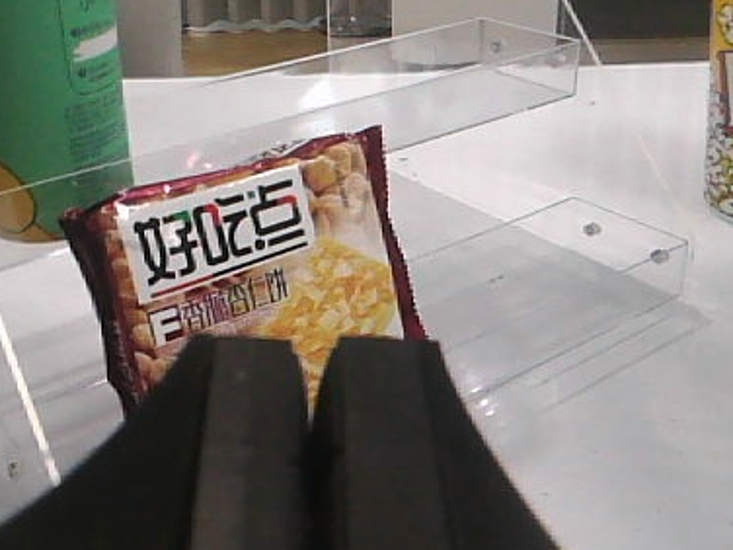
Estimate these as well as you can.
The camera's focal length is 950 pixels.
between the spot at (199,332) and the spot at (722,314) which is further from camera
The spot at (722,314).
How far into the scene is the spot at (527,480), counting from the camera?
40.2 cm.
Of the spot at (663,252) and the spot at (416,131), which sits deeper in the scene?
The spot at (663,252).
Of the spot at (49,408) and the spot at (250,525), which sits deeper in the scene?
The spot at (49,408).
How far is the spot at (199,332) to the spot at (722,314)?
29.0 cm.
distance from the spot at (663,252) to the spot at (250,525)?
52.2 cm.
